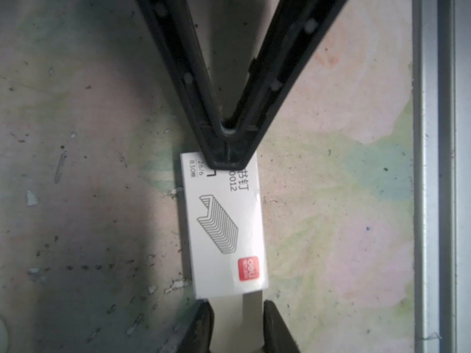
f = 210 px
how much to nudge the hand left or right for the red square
Right by 0.6 centimeters.
